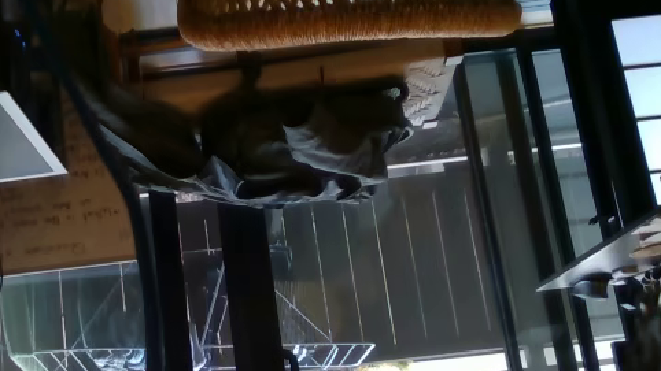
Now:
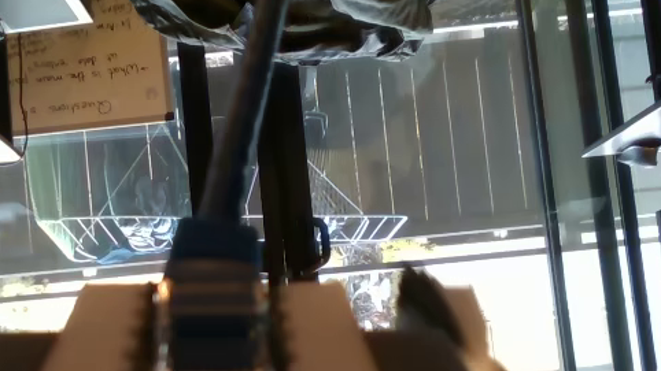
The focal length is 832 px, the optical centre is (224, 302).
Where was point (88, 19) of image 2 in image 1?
[63, 170]
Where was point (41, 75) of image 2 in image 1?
[17, 220]
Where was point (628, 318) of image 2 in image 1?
out of view
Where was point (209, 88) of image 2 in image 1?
[178, 228]
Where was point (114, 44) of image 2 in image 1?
[88, 190]
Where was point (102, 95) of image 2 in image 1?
[76, 237]
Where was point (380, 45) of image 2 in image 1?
[339, 190]
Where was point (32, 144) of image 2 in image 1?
[7, 284]
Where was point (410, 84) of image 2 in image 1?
[372, 218]
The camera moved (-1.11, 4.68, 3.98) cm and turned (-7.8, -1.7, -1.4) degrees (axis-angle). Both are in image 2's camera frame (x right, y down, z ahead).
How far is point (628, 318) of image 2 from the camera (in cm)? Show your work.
In image 1: out of view, so can't triangulate
Estimated depth ≈ 227.4 cm
